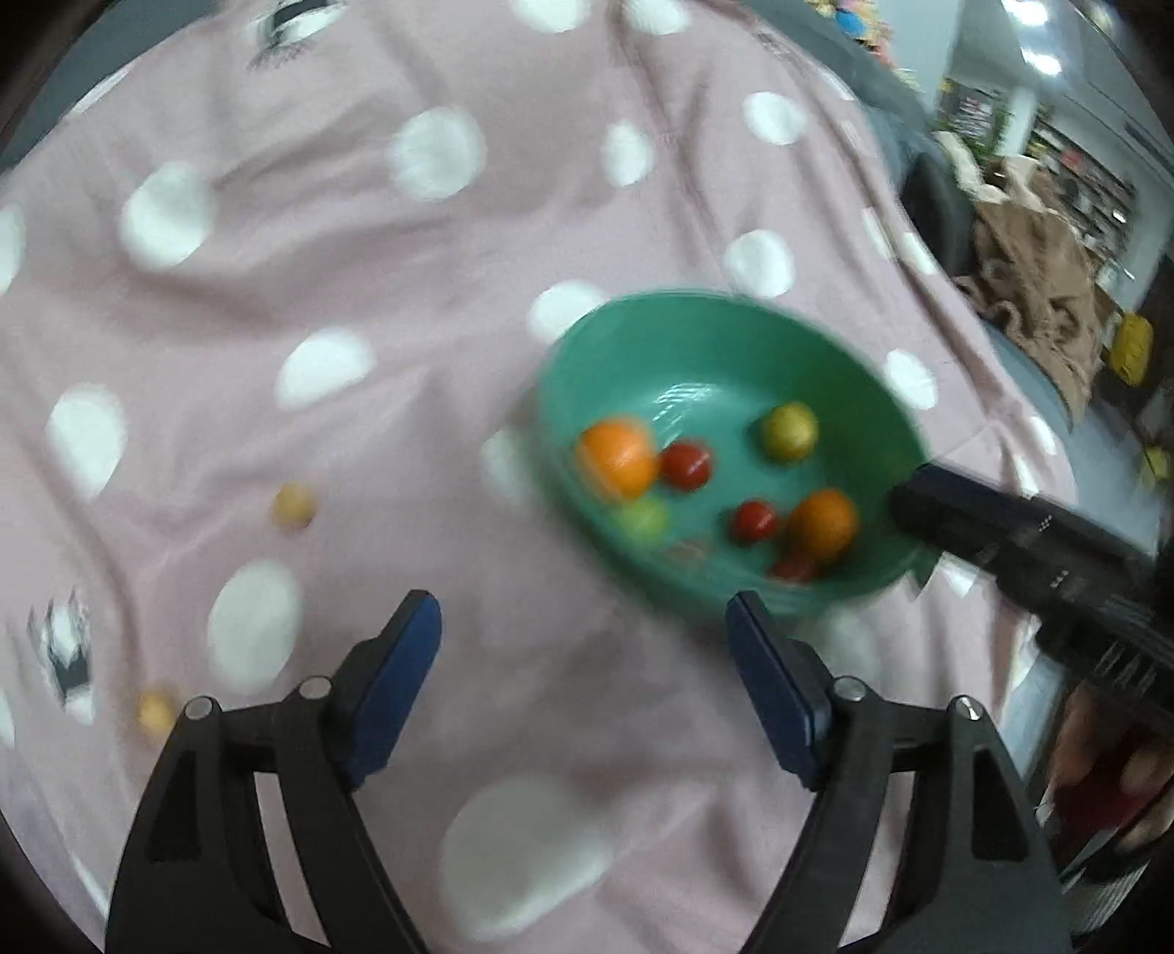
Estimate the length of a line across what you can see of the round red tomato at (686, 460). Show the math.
Real size ≈ 2.9 cm
Opposite edges: (686, 440), (686, 492)
Size in pixels = 492 - 440 = 52 px
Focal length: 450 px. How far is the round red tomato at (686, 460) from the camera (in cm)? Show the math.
Distance from the camera = focal length * real size / size in pixels = 450 * 2.9 / 52 = 25.1 cm
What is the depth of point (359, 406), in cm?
25.6
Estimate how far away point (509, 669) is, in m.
0.18
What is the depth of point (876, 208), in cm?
37.6
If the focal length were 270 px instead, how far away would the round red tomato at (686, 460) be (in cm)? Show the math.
Distance from the camera = focal length * real size / size in pixels = 270 * 2.9 / 52 = 15.1 cm
